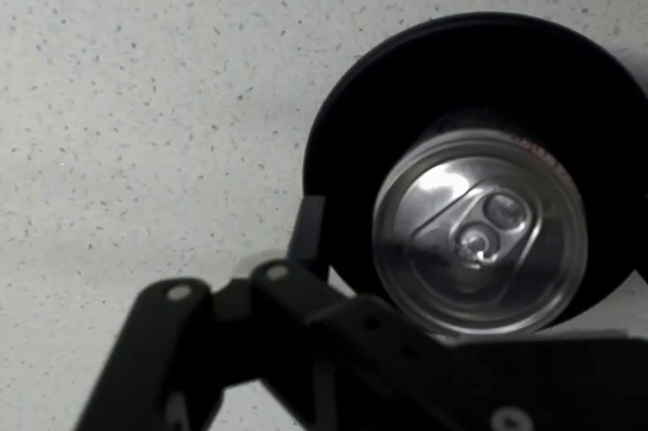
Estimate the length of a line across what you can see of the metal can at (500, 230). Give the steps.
Actual size ≈ 5.4 cm
Opposite edges: (373, 230), (586, 230)
Size in the image = 586 - 373 = 213 px
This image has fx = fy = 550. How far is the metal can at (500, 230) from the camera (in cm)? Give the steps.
Distance = focal length * actual size / size in the image = 550 * 5.4 / 213 = 13.9 cm
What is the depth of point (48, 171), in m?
0.276
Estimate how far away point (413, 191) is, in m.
0.146
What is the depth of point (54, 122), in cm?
26.5
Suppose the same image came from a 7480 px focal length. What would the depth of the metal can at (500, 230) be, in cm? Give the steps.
Distance = focal length * actual size / size in the image = 7480 * 5.4 / 213 = 189.6 cm
